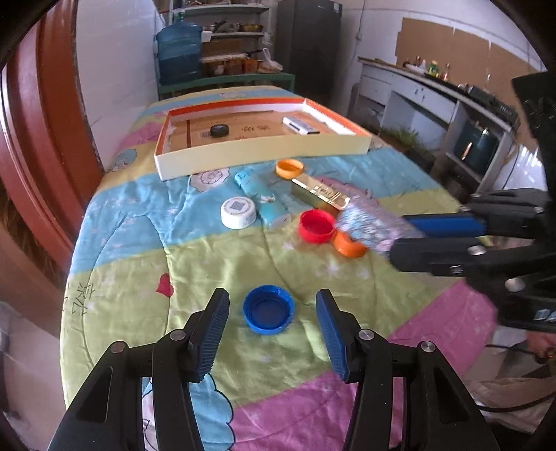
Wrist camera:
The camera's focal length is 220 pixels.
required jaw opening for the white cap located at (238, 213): 3.0 cm.
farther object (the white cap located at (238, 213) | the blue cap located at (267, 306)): The white cap.
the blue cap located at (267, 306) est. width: 3.0 cm.
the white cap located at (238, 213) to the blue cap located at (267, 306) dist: 7.9 cm.
